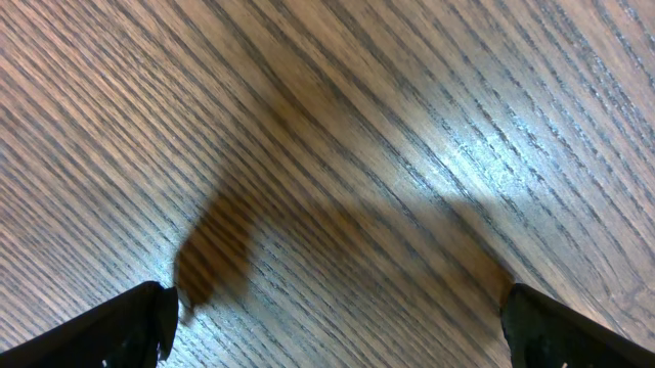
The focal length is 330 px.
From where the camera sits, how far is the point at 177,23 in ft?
0.282

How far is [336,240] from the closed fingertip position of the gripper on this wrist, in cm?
1.8

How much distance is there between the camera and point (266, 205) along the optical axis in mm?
95

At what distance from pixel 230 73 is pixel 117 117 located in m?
0.035

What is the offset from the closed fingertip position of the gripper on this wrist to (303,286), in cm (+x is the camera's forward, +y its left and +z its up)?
(0.4, 0.7, 0.3)

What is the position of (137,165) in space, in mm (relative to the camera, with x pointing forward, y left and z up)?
(94, 55, 6)

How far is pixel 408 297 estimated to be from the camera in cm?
9.9

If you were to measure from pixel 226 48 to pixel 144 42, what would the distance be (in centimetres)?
2.2

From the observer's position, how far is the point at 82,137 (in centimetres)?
9.4

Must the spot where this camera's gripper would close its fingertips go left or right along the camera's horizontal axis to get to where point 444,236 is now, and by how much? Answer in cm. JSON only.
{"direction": "right", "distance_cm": 3.4}

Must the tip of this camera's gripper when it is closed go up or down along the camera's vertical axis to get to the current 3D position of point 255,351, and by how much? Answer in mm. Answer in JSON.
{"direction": "down", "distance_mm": 19}

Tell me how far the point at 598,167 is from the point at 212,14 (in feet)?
0.359

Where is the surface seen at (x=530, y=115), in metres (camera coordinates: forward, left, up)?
(0.086, -0.053, 0.018)

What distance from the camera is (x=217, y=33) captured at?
0.086m

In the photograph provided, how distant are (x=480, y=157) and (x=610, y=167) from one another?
0.035m

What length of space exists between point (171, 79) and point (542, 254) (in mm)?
114

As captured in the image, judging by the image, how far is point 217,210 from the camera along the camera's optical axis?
9.6 centimetres

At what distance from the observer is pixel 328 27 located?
84mm

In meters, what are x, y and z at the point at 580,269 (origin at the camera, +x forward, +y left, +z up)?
(0.094, -0.072, -0.024)

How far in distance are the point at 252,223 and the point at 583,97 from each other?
9.5 centimetres

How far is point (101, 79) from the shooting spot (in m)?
0.090

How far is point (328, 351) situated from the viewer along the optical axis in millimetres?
104
